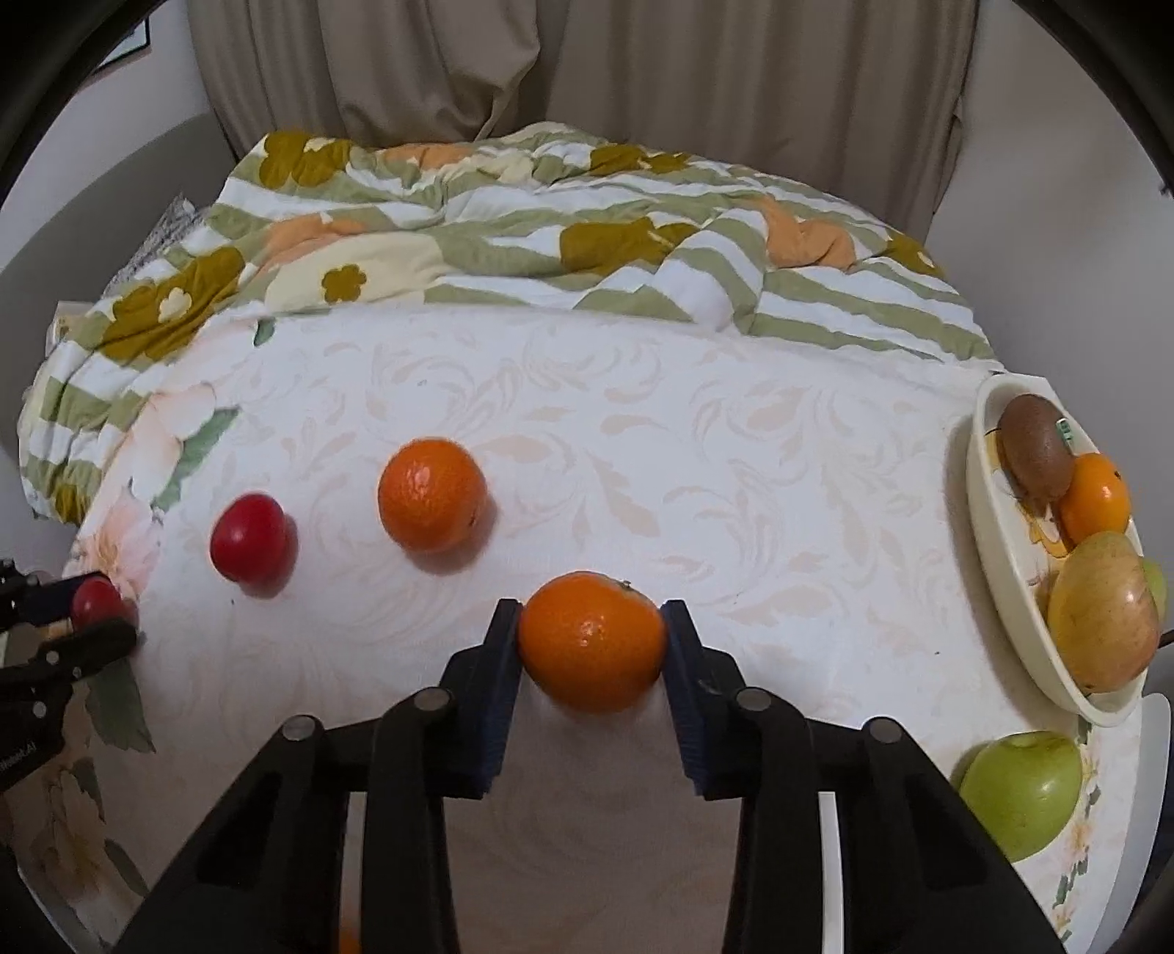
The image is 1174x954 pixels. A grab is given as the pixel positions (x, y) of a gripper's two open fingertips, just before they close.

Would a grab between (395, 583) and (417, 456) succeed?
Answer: Yes

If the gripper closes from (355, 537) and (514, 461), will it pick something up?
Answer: Yes

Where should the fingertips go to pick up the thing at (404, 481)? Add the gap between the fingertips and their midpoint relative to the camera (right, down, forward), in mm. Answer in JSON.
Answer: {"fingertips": [[366, 557], [517, 476]], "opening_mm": 57, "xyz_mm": [-48, 5, 142]}

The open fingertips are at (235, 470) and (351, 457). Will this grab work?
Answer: No

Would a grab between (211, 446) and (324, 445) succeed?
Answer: No

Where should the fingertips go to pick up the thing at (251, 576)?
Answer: [[227, 502], [305, 613]]

